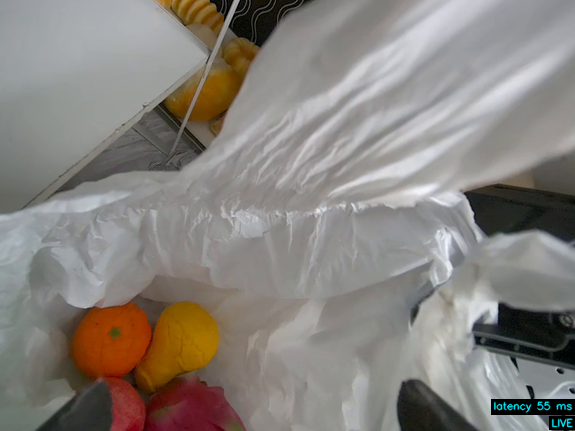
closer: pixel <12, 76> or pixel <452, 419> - Pixel <452, 419>
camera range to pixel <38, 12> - 22.2cm
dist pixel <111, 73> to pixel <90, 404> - 23.4cm
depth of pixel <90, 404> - 7.5cm
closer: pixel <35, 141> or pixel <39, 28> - Pixel <35, 141>
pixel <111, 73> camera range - 23.6cm
